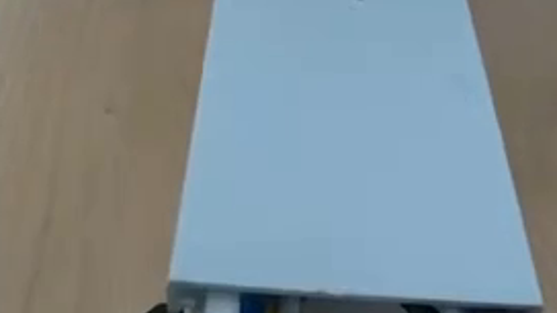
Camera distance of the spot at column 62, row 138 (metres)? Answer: 0.171 m.
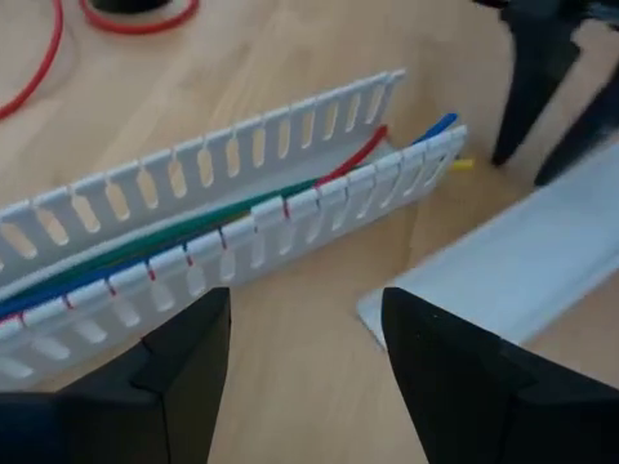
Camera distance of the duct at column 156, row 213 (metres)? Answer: 0.193 m.
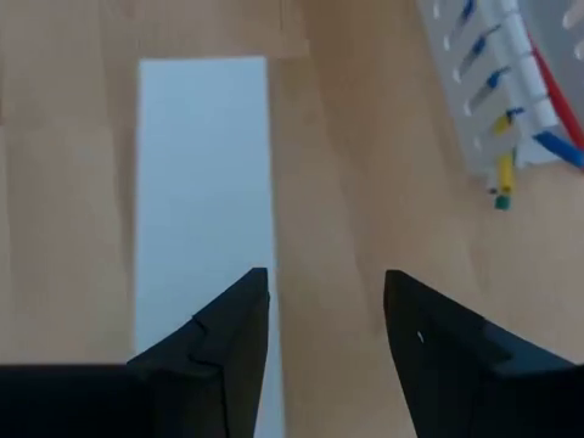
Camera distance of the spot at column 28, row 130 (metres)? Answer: 0.154 m.
